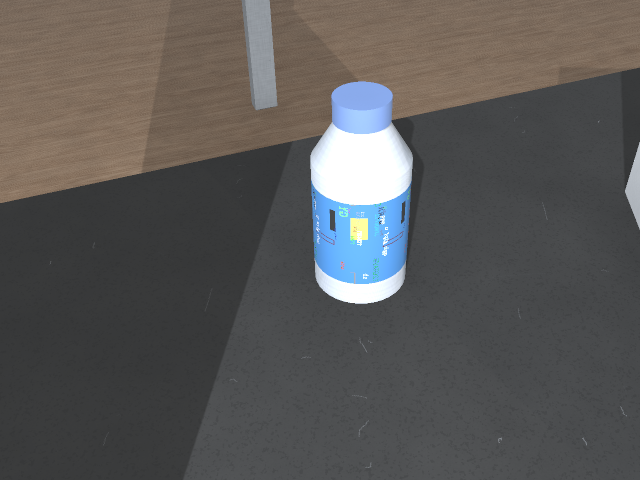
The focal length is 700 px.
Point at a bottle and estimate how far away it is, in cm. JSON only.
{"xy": [361, 197], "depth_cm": 34.9}
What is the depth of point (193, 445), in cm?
32.5
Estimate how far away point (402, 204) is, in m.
0.364
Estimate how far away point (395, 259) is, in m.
0.384
